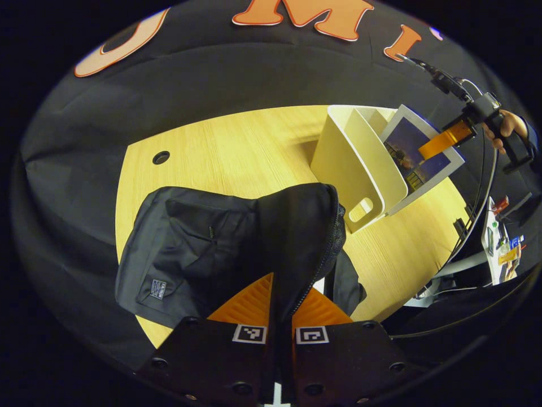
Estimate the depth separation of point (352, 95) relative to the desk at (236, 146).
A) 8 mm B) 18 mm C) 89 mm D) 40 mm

C

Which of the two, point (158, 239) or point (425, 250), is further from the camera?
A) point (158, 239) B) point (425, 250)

B

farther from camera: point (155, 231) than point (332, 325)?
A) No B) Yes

B

